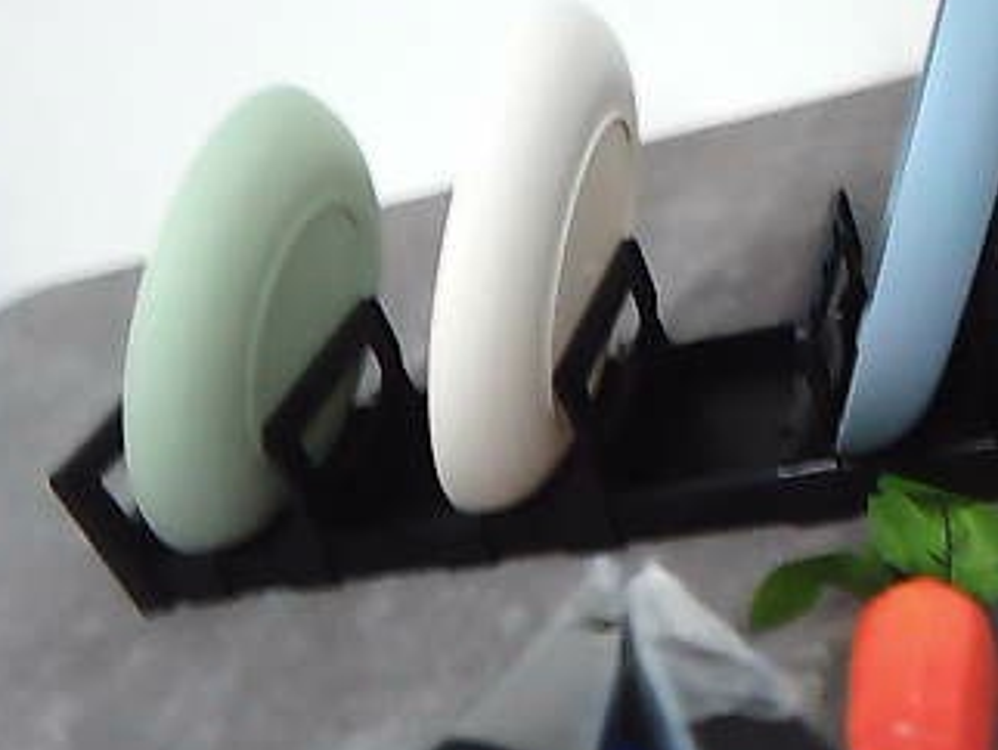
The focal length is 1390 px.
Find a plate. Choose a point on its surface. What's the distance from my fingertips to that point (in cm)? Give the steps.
Where the fingertips would meet: pixel (627, 609), depth ≈ 13.4 cm
Plate: pixel (271, 249), depth ≈ 53.0 cm
Forward = object depth - fingertip depth = 53.0 - 13.4 = 39.6 cm
Right of the fingertips ≈ -13.6 cm
Down from the fingertips ≈ -6.0 cm
Total distance = sqrt(forward^2 + right^2 + down^2) = sqrt(39.6^2 + (-13.6)^2 + (-6.0)^2) = 42.3 cm
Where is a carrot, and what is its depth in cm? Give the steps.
Position in the image: (925, 646)
Opposite edges: (849, 704), (994, 719)
Apparent size = sqrt((994 - 849)^2 + (719 - 704)^2) = 146 px
True size ≈ 3.8 cm
Distance from the camera = focal length * true size / apparent size = 1390 * 3.8 / 146 = 36.2 cm
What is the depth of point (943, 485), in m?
0.474
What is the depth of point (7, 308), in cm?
108.6
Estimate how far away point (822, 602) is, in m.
0.460
